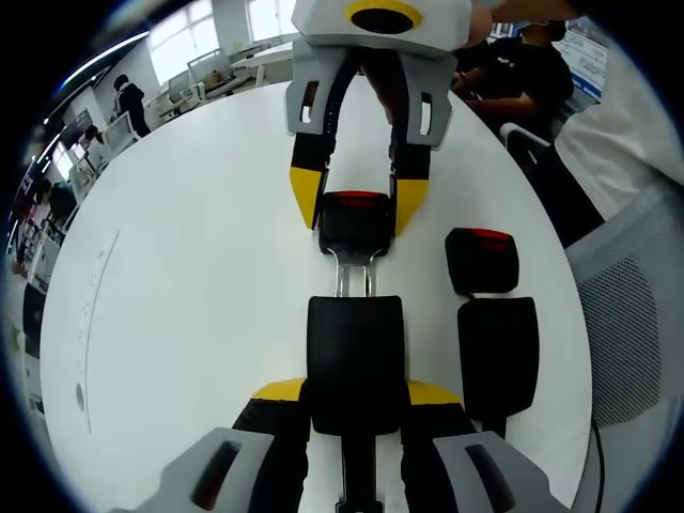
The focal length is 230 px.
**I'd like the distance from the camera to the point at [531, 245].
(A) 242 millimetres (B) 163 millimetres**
B

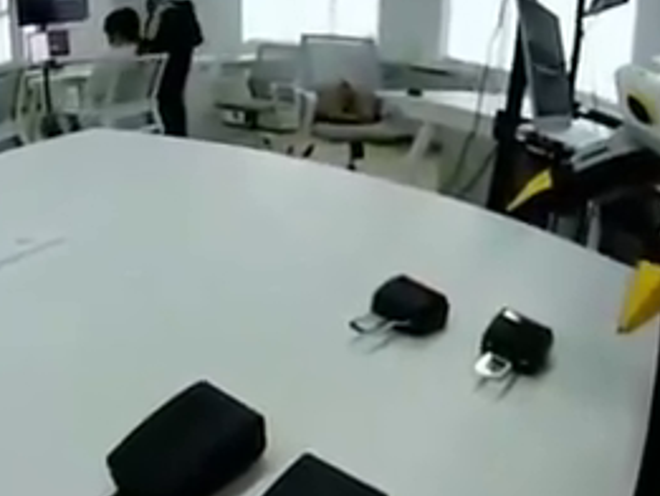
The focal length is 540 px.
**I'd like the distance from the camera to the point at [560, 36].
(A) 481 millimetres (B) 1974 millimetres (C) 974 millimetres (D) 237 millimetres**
C

